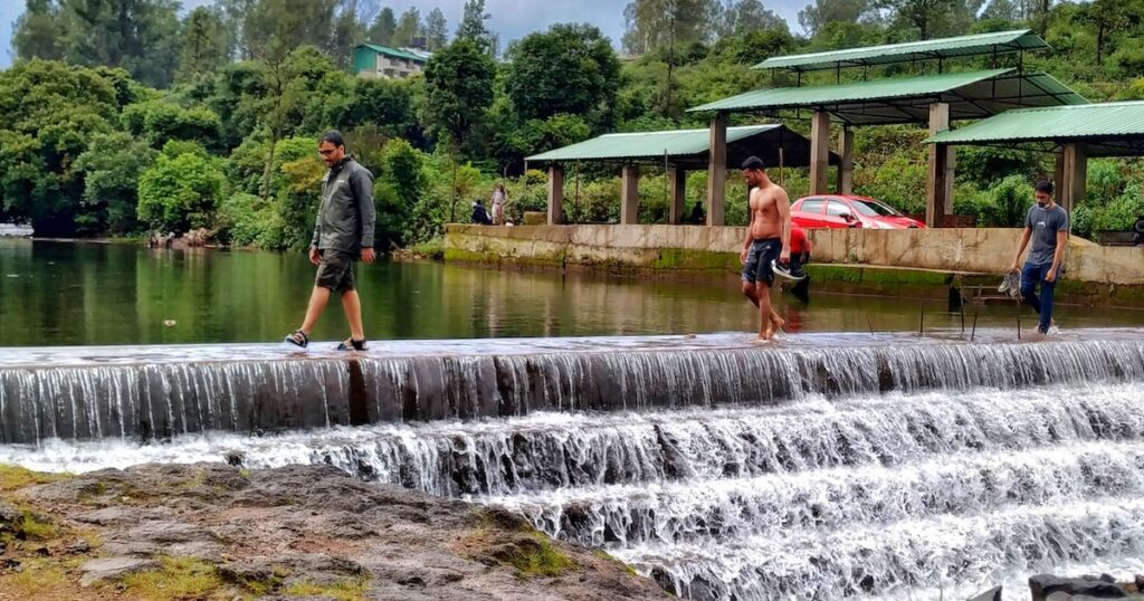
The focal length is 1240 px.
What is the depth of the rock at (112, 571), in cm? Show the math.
Opposite edges: (81, 573), (154, 560)
Actual size ≈ 30.4 cm
Size in the image = √((154 - 81)² + (573 - 560)²) = 74 px
Distance = focal length · actual size / size in the image = 1240 · 30.4 / 74 = 509.4 cm
